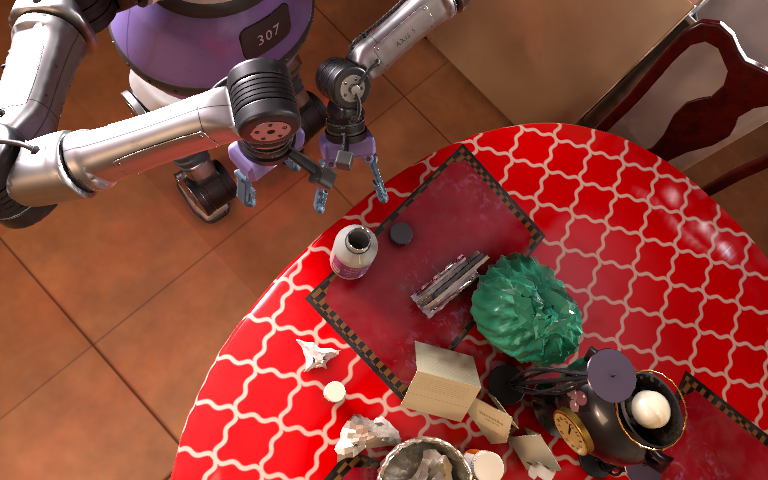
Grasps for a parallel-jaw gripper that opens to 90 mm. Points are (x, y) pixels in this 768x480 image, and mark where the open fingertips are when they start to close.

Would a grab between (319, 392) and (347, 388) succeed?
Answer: Yes

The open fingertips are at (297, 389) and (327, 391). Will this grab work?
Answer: No

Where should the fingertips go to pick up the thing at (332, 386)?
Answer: [[330, 377], [336, 407]]

